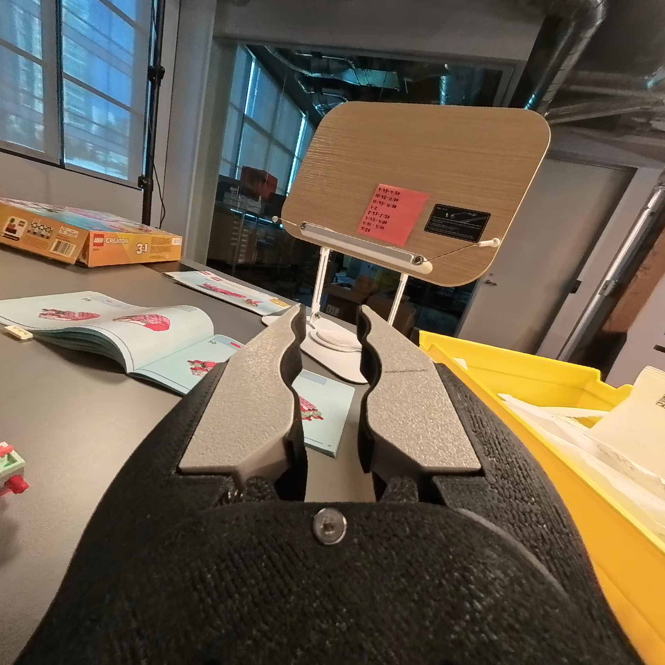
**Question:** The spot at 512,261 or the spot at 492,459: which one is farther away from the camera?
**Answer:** the spot at 512,261

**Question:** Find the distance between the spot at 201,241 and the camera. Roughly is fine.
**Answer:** 3.5 m

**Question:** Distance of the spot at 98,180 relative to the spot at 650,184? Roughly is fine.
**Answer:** 5.4 m

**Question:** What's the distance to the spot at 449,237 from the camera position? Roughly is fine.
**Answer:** 0.4 m

